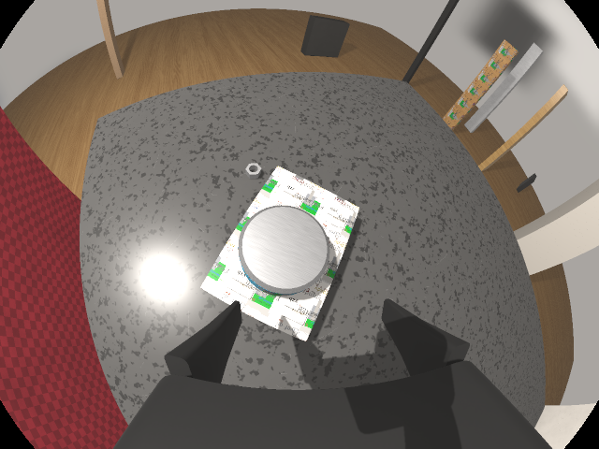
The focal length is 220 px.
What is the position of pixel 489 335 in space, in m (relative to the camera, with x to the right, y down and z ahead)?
(0.368, 0.216, 0.264)

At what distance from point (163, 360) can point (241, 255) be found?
16.3 centimetres

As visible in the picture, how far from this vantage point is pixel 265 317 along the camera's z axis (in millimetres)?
194

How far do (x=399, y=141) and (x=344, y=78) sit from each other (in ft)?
0.793

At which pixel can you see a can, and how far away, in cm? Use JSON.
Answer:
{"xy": [283, 250], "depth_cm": 18.8}

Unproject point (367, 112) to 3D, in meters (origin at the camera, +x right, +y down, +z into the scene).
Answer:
(0.150, -0.247, 0.417)

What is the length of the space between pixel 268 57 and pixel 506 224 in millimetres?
2096

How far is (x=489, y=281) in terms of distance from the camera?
313 mm

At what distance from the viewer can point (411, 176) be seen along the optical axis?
0.362 metres

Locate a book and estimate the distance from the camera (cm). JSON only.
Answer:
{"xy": [304, 303], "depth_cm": 20.7}

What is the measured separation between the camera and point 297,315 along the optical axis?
20.1cm

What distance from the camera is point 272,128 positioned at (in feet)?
1.104

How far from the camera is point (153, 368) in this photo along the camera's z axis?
0.551 ft

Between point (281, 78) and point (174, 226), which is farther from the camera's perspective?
point (281, 78)

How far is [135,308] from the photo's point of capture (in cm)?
19.0

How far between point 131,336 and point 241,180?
25.1 centimetres

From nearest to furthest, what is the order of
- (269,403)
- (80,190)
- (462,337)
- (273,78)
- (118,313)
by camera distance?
1. (269,403)
2. (118,313)
3. (462,337)
4. (273,78)
5. (80,190)

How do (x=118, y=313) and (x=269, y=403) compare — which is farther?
(x=118, y=313)

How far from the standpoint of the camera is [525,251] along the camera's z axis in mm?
756

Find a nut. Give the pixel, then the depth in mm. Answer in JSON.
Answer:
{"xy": [252, 167], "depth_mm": 291}
